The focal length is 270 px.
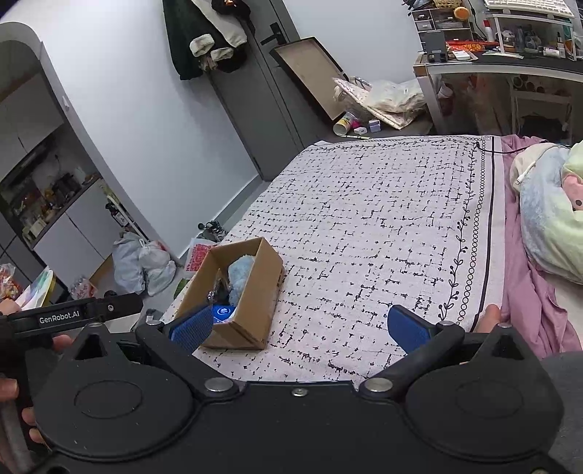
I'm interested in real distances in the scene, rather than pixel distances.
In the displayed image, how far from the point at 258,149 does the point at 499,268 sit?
1750 millimetres

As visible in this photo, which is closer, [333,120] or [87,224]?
[333,120]

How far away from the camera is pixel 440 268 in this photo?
396 mm

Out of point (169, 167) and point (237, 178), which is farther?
point (237, 178)

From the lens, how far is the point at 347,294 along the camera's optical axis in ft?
1.44

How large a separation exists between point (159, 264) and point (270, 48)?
54.49 inches

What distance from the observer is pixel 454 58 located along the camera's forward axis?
1.810 ft

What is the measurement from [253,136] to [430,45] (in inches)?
55.46

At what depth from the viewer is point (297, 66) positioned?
3.132ft

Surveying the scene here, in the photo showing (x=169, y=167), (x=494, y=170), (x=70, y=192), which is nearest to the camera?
(x=494, y=170)

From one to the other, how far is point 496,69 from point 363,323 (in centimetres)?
73.2

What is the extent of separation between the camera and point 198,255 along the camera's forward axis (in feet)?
4.62

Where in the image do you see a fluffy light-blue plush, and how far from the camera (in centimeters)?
(239, 272), 48.8 centimeters

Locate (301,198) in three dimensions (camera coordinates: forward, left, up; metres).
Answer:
(0.727, -0.006, 0.113)

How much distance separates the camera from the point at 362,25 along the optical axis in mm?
904

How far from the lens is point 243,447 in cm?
3.8

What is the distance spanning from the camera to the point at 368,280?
0.44m

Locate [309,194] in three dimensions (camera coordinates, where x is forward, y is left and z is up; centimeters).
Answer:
(73.1, -2.7, 12.4)

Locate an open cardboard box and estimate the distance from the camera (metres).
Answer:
(255, 295), 0.442 metres
